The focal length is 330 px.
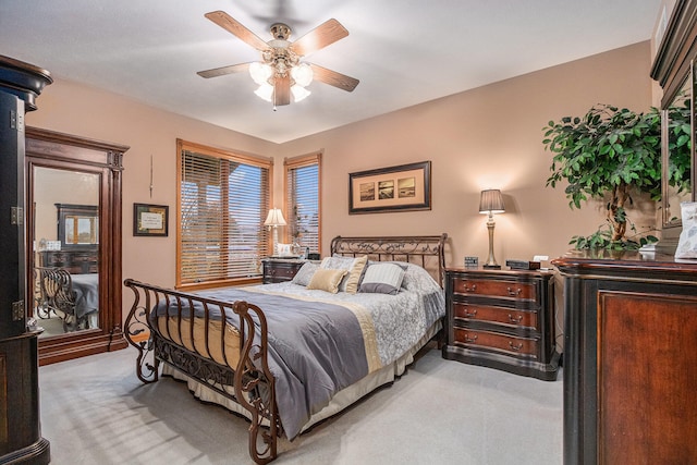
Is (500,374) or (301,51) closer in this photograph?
(301,51)

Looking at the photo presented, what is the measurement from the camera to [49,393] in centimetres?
269

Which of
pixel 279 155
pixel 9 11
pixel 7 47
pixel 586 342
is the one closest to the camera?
pixel 586 342

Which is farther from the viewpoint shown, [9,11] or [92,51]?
[92,51]

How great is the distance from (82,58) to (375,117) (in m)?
3.20

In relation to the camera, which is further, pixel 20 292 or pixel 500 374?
pixel 500 374

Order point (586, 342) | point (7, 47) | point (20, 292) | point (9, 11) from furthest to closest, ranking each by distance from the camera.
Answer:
1. point (7, 47)
2. point (9, 11)
3. point (20, 292)
4. point (586, 342)

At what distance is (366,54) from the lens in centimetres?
303

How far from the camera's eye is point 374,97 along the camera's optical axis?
396 centimetres

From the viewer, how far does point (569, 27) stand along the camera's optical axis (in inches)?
105

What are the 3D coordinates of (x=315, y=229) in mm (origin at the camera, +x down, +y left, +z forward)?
(-52, 529, 5297)

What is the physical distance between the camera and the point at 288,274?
185 inches

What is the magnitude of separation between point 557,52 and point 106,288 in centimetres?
518

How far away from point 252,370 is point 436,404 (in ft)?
4.71

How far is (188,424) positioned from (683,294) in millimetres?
2630

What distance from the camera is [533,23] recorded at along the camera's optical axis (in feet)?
8.57

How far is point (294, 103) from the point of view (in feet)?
13.5

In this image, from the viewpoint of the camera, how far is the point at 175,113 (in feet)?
14.6

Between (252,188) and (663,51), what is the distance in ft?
16.1

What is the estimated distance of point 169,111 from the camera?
4363 mm

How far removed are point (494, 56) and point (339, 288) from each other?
8.80 feet

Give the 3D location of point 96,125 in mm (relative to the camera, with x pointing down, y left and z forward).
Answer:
(-1206, 2848, 3760)

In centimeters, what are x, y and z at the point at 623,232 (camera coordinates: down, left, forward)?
(0, -214, 259)
